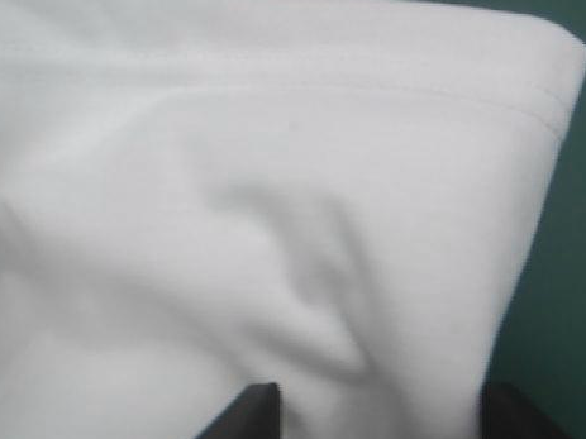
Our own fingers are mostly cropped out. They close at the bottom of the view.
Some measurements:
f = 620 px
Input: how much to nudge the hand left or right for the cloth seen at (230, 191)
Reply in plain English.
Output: To line the gripper up with the cloth seen at (230, 191), it needs to move 3.6 cm to the left.
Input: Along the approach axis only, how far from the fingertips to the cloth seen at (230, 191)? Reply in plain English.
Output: Depth-wise, along the approach, the cloth seen at (230, 191) lies in front of the fingers by 5.1 cm.
